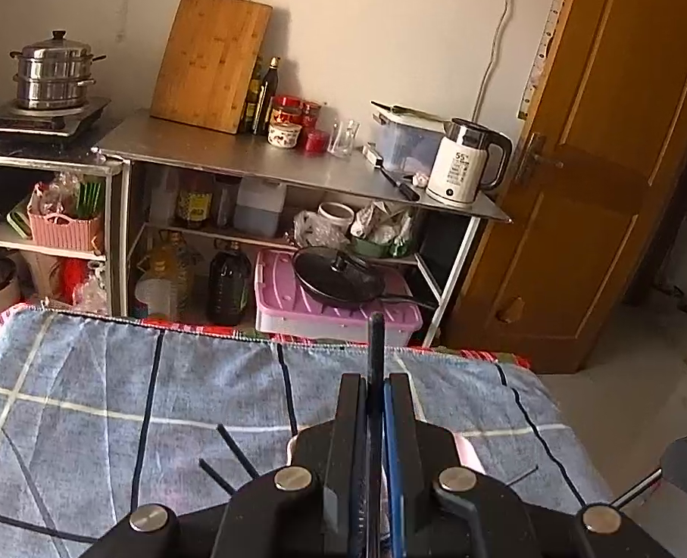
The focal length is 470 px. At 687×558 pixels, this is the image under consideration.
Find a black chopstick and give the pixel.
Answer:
(375,352)

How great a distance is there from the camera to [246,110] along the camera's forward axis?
1.467 m

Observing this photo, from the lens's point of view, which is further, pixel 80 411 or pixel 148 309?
pixel 148 309

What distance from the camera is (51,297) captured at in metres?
1.428

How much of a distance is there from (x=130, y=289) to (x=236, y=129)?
2.029 feet

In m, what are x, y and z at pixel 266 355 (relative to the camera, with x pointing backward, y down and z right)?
(-0.600, 0.100, -0.102)

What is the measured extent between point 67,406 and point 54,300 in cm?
123.1

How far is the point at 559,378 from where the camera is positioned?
1.972 m

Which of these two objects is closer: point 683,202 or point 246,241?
point 246,241

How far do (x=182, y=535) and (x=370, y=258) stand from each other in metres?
1.607

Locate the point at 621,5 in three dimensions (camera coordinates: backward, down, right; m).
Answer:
(-1.126, -0.896, 0.893)

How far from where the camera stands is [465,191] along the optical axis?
1299 mm

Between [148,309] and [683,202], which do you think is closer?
[148,309]

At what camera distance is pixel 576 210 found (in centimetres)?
152.5

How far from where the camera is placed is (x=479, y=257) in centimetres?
155.7

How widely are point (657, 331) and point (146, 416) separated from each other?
10.793 ft

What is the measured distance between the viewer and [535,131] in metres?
1.336

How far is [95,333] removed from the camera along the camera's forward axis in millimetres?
536
